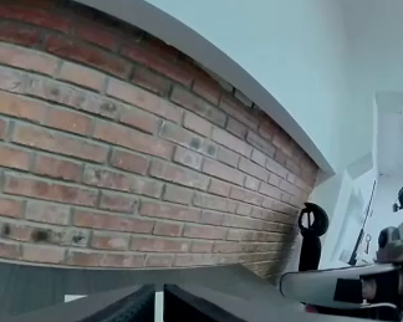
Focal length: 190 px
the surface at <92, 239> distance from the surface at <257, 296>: 61.2 cm
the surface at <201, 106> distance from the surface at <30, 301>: 70.4 cm
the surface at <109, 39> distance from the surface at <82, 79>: 13.4 cm
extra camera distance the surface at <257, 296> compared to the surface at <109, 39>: 16.9 cm
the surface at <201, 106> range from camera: 62.3 cm
